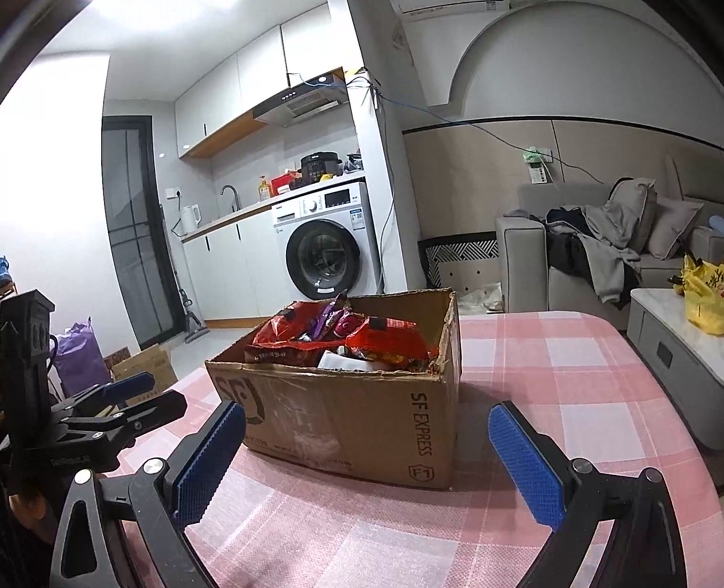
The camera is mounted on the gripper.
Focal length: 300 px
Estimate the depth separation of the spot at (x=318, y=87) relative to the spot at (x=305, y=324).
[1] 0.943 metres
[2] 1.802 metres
2
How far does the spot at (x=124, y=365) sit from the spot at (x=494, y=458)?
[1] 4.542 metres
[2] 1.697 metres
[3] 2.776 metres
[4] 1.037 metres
2
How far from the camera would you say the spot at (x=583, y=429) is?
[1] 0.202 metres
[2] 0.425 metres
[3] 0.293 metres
1
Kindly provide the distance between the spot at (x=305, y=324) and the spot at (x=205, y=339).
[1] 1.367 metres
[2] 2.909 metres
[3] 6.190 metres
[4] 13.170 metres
2
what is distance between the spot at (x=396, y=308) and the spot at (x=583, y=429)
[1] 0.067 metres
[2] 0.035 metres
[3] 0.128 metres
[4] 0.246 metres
4
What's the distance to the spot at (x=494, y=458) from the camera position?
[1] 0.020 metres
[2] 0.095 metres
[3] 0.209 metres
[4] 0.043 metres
3
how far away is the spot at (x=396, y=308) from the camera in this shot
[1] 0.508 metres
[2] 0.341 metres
2
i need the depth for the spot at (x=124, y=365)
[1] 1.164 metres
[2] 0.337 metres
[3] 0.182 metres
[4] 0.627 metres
1
